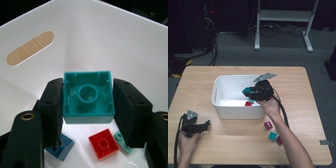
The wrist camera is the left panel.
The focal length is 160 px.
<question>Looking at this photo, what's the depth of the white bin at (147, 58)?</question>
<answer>7.5 in</answer>
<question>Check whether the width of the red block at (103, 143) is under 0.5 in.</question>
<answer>no</answer>
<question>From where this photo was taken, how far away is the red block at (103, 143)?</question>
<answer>8.5 in</answer>
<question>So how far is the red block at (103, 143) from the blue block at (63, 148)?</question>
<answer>2.2 in</answer>
